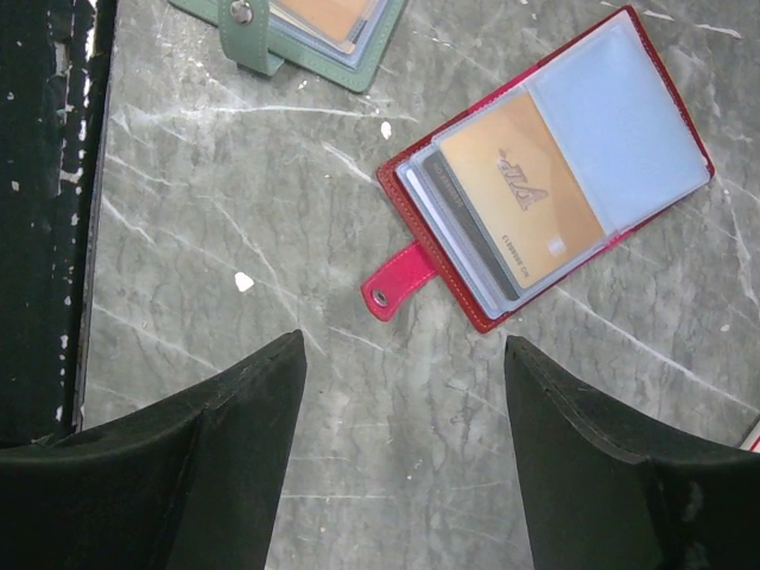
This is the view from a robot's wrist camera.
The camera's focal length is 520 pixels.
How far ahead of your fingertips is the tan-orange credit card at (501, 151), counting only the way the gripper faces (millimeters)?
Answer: 134 millimeters
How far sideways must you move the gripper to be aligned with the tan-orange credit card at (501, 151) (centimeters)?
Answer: 4.5 centimeters to the right
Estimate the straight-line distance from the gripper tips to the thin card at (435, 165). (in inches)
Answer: 5.1 inches
